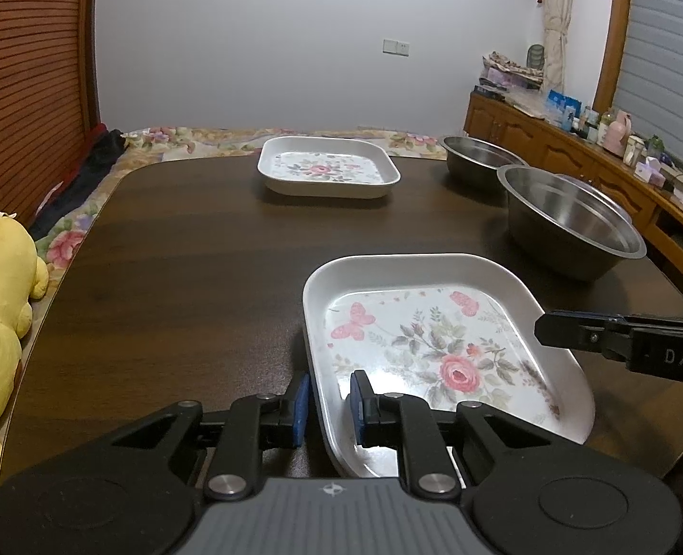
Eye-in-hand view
Report the depth value at the point at (184, 316). Answer in feet.
Answer: 0.7 feet
If you measured straight from the point at (184, 316) to the point at (232, 191) with a ruler, what would you get? Answer in feet.
Answer: 0.6 feet
Which is farther away in this picture, the point at (442, 101) or the point at (232, 191)?
Answer: The point at (442, 101)
Need depth of the point at (344, 259) from the camera. Answer in feet.
Answer: 0.7 feet
The point at (213, 18): more than 2 feet from the lens or not?
Answer: Yes
How far away from the viewer does the point at (583, 93) sit? Answer in feet.
Answer: 5.2 feet
